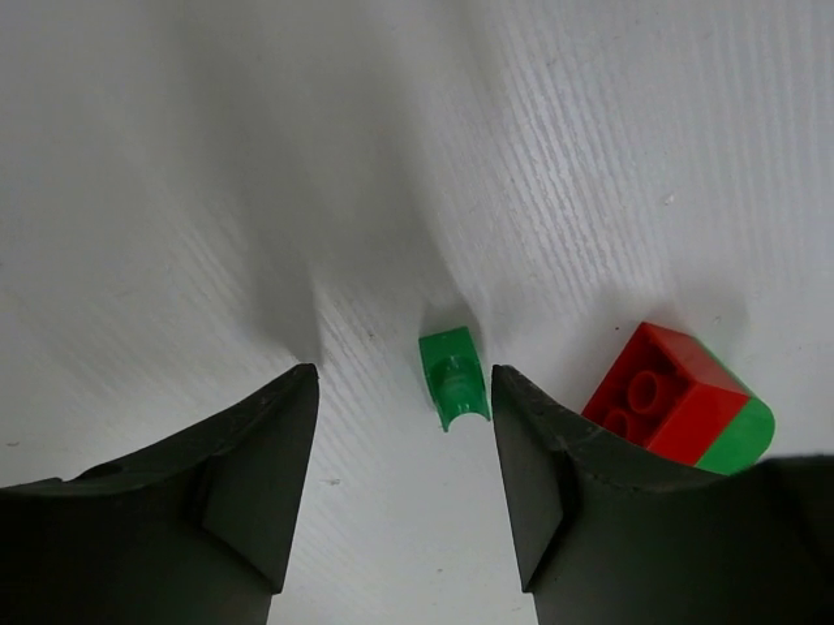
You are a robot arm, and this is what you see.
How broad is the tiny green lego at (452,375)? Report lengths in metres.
0.016
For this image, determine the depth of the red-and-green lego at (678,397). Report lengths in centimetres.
13.9
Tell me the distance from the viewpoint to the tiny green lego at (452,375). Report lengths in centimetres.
14.6
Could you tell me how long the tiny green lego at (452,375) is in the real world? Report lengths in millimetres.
25
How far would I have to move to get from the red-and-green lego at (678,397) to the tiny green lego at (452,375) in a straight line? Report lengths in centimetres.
6.2
